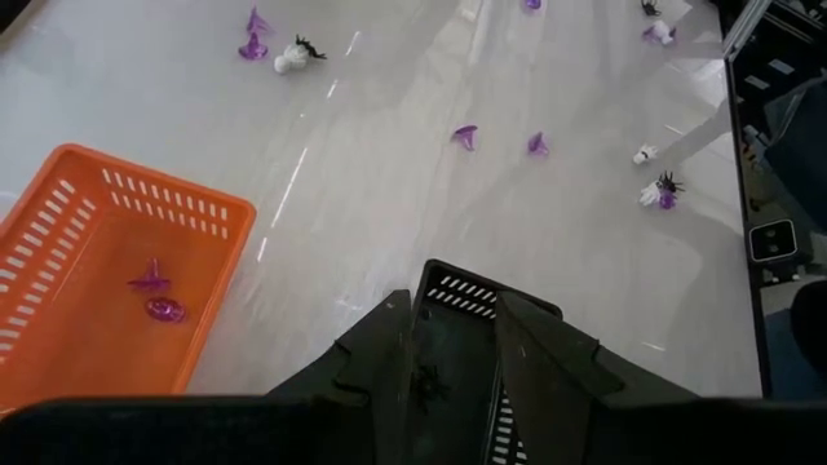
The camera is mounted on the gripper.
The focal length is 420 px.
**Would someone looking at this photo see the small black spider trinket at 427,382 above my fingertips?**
no

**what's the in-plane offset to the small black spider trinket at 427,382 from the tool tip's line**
left 0.003 metres; down 0.155 metres

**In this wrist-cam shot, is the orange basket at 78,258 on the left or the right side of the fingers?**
left

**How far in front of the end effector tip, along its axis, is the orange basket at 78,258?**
around 0.148 metres

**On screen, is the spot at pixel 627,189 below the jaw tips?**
no

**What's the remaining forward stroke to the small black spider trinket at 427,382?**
around 0.162 metres

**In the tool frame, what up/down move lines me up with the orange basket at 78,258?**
down 0.049 metres

